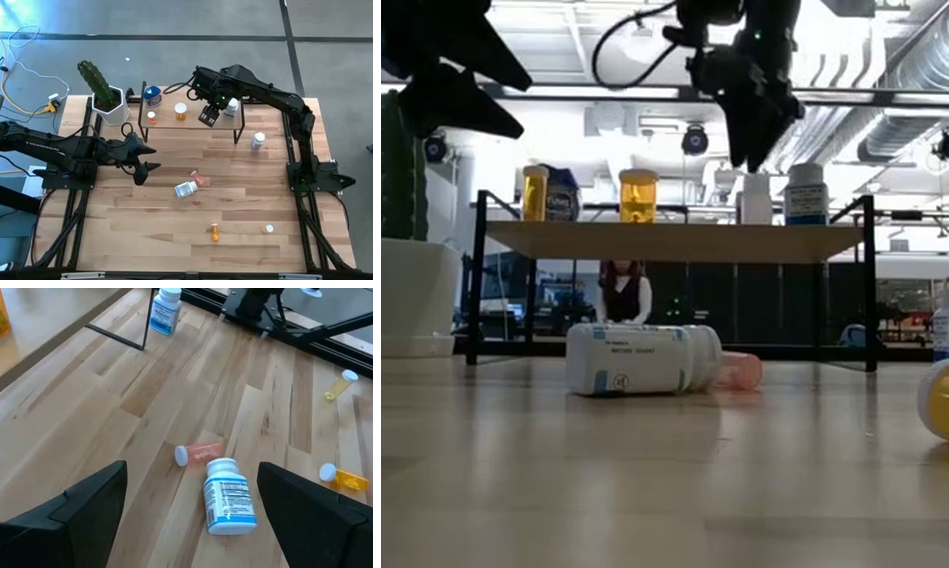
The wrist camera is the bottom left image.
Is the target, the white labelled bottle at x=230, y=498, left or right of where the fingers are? right
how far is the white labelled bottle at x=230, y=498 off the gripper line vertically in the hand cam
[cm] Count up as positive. -11.3
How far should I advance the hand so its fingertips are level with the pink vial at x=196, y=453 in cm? 21.3
